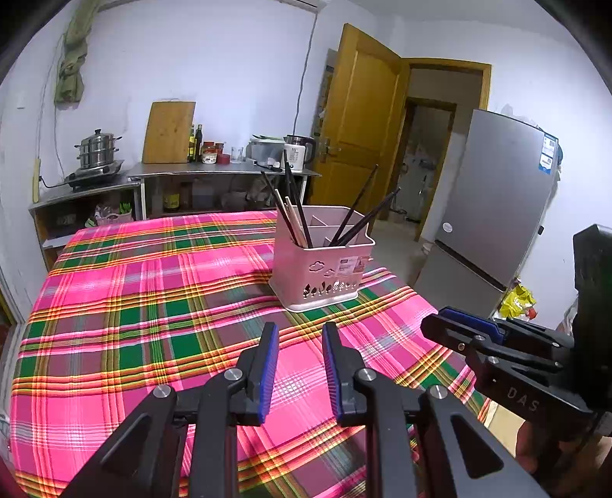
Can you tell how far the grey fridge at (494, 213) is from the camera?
Roughly 84.6 cm from the viewpoint.
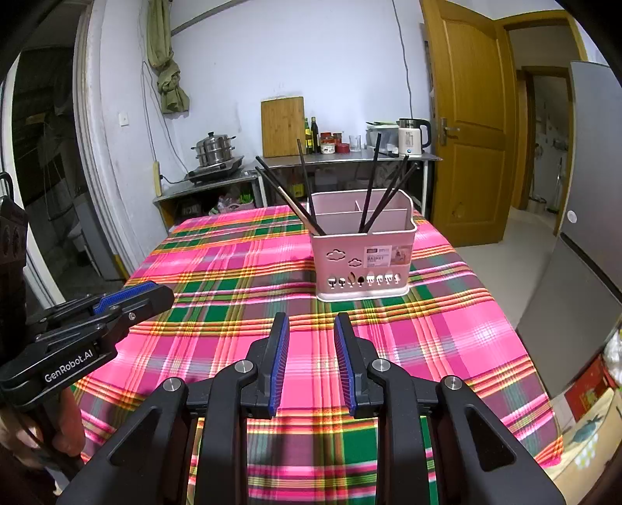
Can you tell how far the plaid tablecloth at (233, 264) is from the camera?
Roughly 48.1 cm from the viewpoint.
